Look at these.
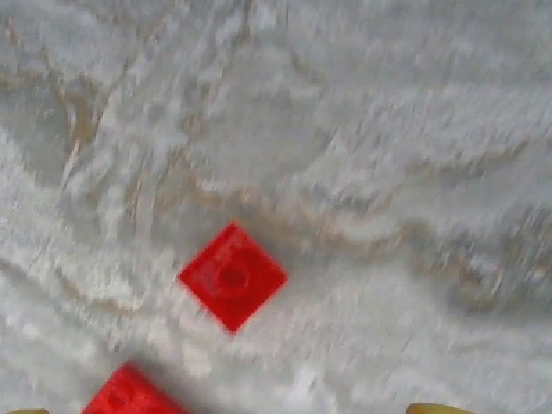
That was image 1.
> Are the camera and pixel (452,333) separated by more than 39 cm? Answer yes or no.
No.
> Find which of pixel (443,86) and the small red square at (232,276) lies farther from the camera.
Pixel (443,86).
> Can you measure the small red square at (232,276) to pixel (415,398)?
Approximately 9.4 cm.
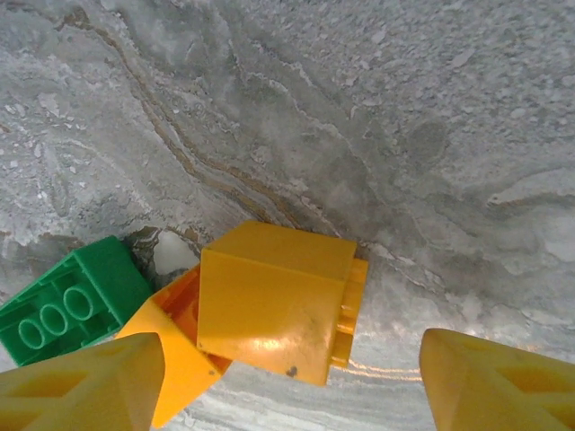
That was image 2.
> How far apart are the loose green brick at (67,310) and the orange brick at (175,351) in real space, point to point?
Approximately 5.2 cm.
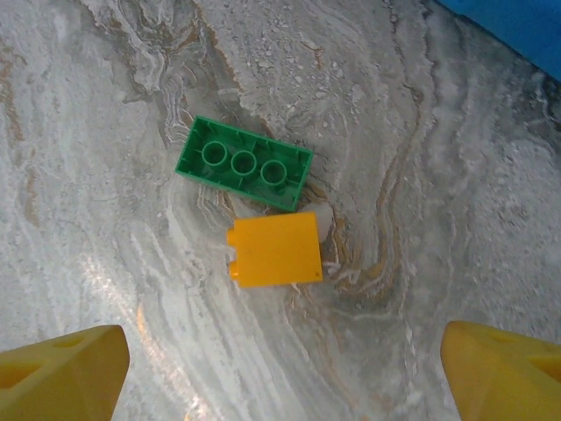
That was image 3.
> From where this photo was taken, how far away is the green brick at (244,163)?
Approximately 18.2 cm.
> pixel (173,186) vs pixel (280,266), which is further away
Pixel (173,186).
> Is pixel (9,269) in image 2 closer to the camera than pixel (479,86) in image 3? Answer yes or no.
Yes.
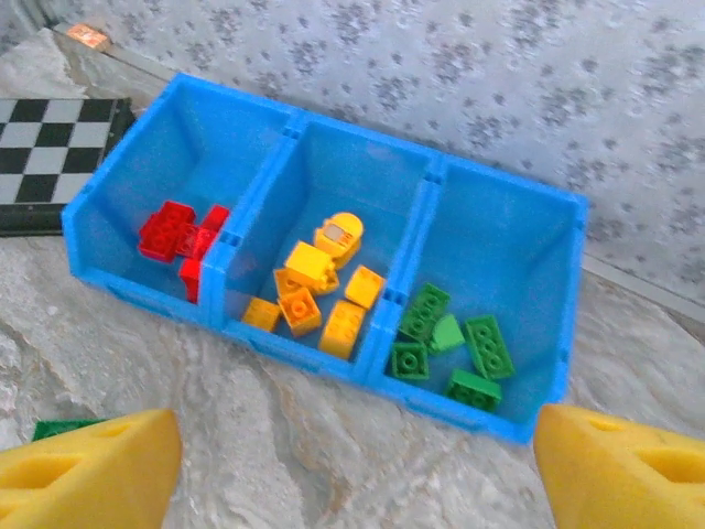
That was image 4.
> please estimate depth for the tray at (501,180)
Approximately 42.7 cm.
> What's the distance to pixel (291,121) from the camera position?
Approximately 44.9 cm.
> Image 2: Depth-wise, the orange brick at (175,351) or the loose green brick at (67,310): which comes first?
The orange brick.
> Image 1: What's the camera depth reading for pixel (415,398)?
Approximately 22.9 cm.
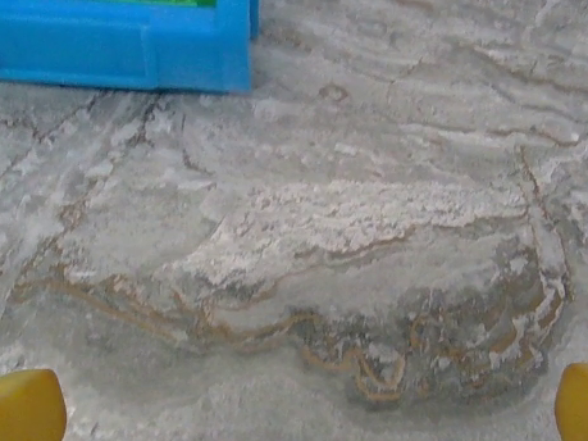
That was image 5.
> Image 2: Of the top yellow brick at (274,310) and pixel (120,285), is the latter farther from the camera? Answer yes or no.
Yes.
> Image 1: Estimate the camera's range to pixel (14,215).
Approximately 22.9 cm.
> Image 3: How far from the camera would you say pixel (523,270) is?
Approximately 17.9 cm.
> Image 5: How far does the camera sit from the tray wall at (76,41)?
Approximately 20.0 cm.
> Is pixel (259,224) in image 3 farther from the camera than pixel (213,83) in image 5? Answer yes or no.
No.
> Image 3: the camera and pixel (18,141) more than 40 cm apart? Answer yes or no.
No.
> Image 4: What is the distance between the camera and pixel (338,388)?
Approximately 43.8 cm.
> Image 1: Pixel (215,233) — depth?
Approximately 23.3 cm.
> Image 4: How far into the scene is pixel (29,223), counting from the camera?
Approximately 47.6 cm.
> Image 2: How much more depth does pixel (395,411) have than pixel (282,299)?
Approximately 3.5 cm.
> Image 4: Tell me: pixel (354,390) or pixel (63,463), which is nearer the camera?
Pixel (63,463).
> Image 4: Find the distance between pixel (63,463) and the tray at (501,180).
Approximately 42.2 cm.
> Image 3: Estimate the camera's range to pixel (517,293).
Approximately 17.8 cm.
